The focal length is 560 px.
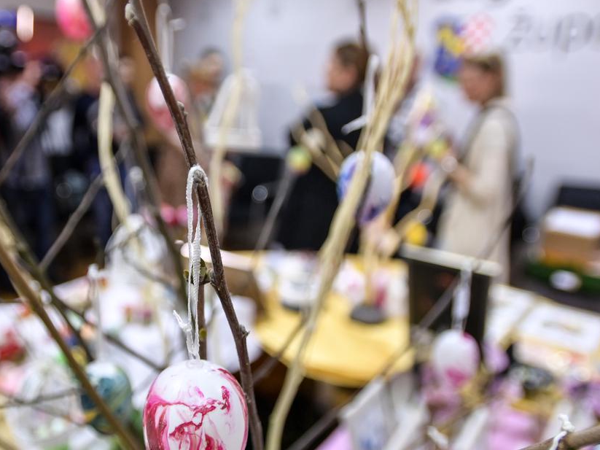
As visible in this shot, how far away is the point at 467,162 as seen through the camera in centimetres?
229

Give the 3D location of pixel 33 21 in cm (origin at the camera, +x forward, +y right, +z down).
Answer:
(465, -234, -178)

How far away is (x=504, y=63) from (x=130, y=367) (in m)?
1.81

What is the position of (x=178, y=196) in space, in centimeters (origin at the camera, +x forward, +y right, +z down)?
(207, -47, -11)

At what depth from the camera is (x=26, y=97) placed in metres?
3.36

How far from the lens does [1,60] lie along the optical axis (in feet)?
9.91

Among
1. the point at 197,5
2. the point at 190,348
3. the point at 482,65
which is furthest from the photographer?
the point at 197,5

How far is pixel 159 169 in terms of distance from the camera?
262 cm

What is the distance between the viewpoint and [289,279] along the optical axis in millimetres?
1902

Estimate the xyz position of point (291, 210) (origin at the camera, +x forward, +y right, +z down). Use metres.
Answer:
(2.94, -0.06, -0.07)

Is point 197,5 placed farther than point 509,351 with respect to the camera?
Yes

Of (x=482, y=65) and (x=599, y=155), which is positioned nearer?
(x=482, y=65)

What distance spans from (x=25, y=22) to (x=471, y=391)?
436 centimetres

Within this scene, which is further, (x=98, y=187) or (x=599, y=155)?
(x=599, y=155)

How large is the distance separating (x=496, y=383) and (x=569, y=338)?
1.72 feet

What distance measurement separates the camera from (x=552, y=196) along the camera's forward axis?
3.99 m

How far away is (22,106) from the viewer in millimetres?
3348

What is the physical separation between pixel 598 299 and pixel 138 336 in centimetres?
273

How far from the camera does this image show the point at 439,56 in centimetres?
422

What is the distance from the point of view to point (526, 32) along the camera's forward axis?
3.94 m

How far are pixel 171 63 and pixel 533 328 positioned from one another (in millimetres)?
1362

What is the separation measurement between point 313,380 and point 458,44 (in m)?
2.91

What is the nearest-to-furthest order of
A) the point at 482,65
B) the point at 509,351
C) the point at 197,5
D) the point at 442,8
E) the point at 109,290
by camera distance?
1. the point at 509,351
2. the point at 109,290
3. the point at 482,65
4. the point at 442,8
5. the point at 197,5
